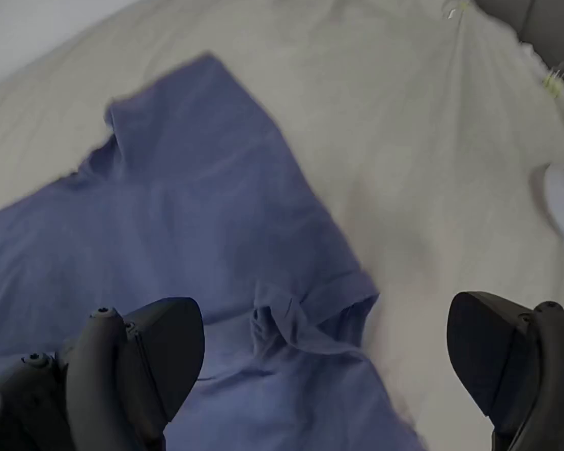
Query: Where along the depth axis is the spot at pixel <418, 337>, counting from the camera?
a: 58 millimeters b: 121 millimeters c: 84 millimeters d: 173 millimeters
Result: d
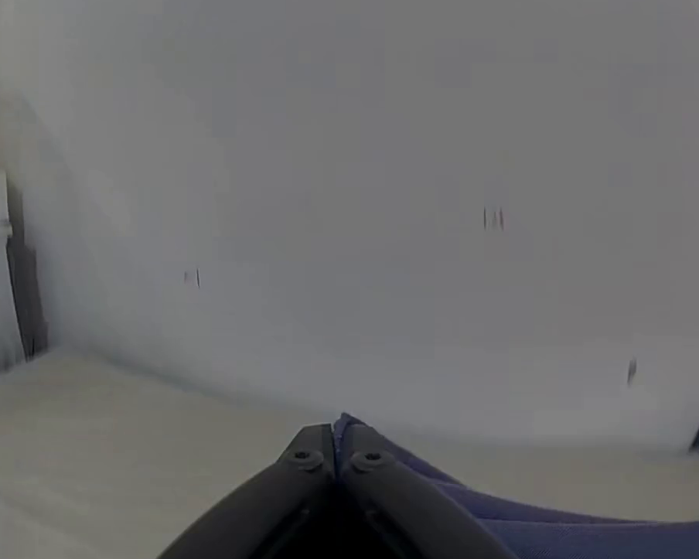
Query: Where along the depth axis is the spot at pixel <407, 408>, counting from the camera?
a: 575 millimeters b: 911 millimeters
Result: b
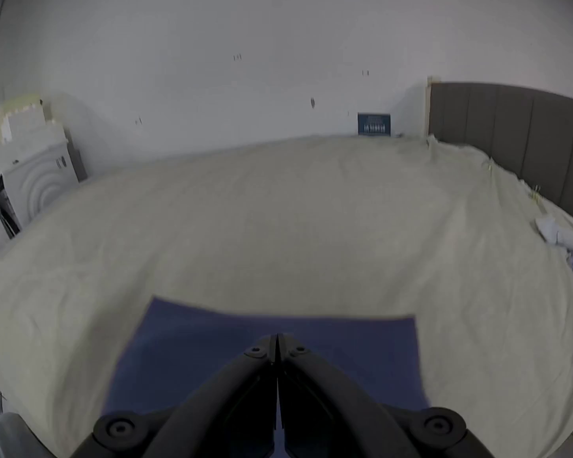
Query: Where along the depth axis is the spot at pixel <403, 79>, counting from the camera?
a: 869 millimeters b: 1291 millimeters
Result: a
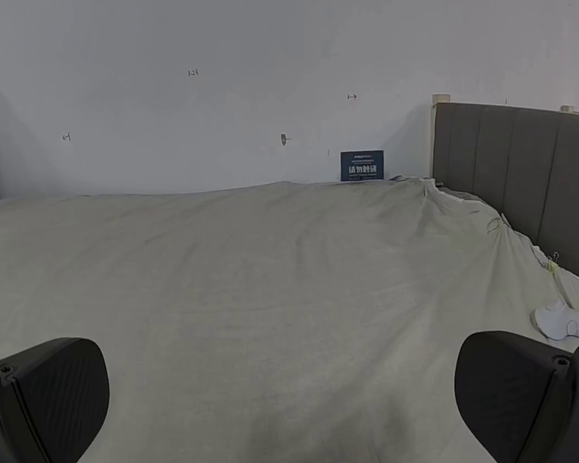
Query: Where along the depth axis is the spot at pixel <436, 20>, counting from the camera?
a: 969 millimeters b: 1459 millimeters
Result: a
